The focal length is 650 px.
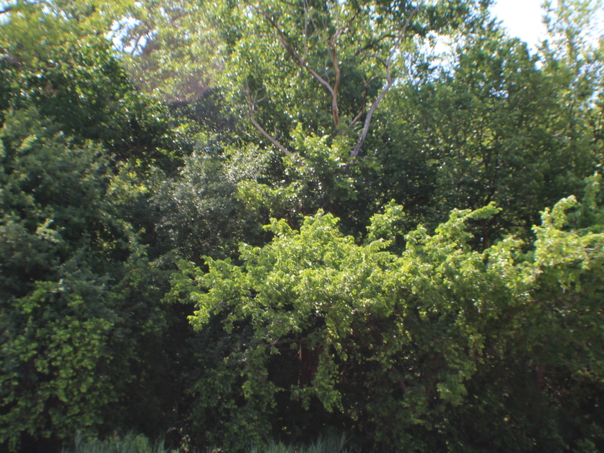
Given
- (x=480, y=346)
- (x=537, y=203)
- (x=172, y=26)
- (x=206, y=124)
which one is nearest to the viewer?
(x=480, y=346)

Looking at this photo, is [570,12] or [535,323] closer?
[535,323]

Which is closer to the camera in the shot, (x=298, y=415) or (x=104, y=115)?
(x=298, y=415)

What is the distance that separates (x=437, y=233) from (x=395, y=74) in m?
10.0

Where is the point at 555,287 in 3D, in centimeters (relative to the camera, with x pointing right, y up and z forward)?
(448, -109, 1153)

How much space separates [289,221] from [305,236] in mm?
3812

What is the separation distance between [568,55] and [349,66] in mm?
6382

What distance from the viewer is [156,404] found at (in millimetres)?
12861

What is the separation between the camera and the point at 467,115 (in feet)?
55.5

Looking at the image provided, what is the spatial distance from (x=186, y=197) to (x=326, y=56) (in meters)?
7.91

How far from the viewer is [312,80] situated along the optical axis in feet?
69.2

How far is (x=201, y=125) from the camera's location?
69.6ft

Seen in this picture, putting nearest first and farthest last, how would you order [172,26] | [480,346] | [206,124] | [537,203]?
[480,346] → [537,203] → [206,124] → [172,26]

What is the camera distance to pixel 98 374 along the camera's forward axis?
11783mm

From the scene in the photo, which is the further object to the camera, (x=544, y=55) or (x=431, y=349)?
(x=544, y=55)

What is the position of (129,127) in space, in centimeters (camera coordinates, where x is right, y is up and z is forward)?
(-488, 277, 1857)

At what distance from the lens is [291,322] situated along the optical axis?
37.2 ft

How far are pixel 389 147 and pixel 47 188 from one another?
964 centimetres

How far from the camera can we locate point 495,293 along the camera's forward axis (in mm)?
11359

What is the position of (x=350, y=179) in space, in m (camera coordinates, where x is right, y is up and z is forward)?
(1.21, 1.18, 16.45)

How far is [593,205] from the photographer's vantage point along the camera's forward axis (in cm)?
1315

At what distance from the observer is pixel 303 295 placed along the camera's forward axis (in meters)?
11.4

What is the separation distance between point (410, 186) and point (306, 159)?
310 centimetres
